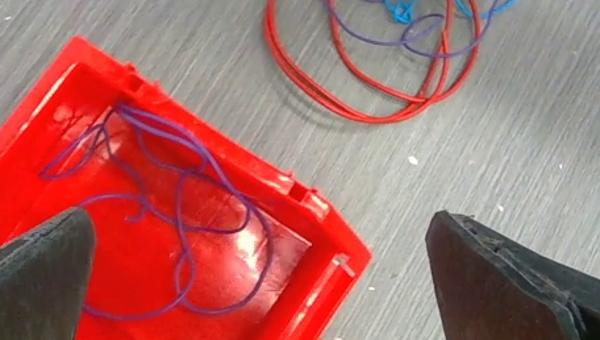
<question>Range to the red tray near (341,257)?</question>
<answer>0.288 m</answer>
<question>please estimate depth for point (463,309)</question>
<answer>0.126 m</answer>
